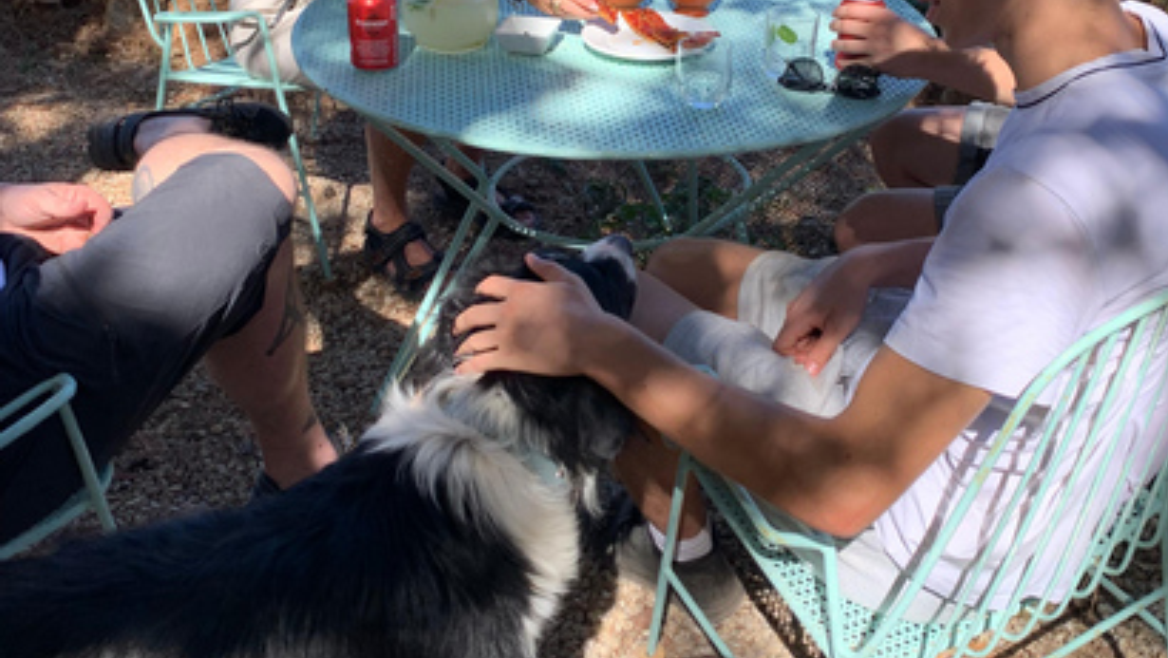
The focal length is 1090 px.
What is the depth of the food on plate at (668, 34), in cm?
240.6
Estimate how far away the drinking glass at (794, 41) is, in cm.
243.2
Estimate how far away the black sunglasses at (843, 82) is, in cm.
227.7
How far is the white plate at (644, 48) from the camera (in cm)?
240.2
